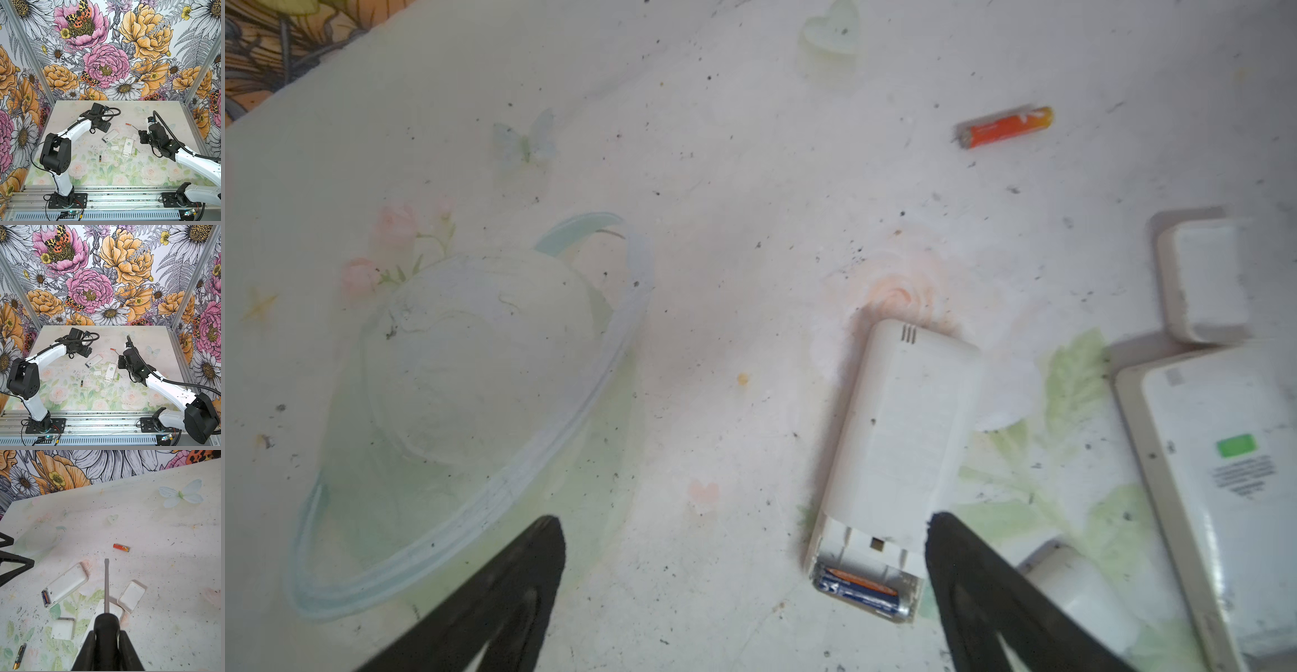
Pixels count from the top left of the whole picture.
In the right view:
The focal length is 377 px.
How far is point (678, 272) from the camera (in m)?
0.21
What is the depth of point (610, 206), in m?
0.22
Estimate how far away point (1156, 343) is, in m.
0.18
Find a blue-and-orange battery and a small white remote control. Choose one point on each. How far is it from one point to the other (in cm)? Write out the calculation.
Blue-and-orange battery: at (859, 588), depth ≈ 17.8 cm
Small white remote control: at (897, 442), depth ≈ 17.8 cm
Difference across the image ≈ 6.7 cm
Depth difference = 17.8 − 17.8 = 0.0 cm
Distance = √(difference across the image² + depth difference²) = √(6.7² + 0.0²) = 6.7 cm
